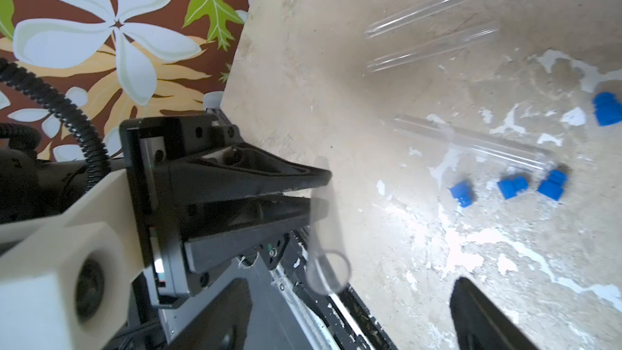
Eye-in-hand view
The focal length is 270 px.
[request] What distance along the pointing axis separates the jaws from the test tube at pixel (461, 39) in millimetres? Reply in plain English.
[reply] The fingertips would draw even with the test tube at pixel (461, 39) after a forward move of 222 mm.
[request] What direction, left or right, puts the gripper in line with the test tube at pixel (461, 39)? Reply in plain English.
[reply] In the photo, the test tube at pixel (461, 39) is found to the right of the gripper.
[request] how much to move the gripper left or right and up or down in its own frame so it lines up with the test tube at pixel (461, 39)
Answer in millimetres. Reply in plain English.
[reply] Aligning the claw with the test tube at pixel (461, 39) in the tool frame takes 112 mm right and 55 mm up.
